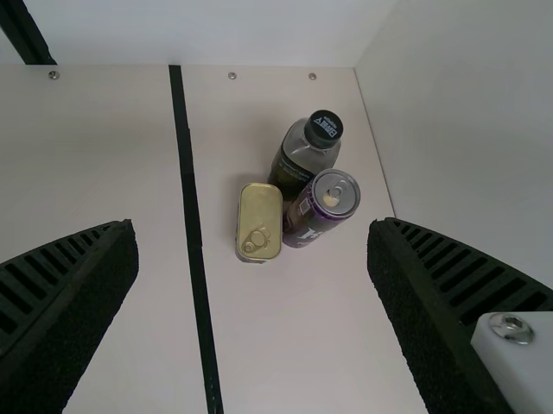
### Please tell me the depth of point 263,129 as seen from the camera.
53.3 centimeters

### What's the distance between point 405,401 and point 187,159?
44.7 centimeters

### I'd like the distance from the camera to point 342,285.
48.3 centimeters

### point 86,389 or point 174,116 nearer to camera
Point 86,389

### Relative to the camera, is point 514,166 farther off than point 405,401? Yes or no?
No

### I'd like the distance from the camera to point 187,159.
48.7 centimeters

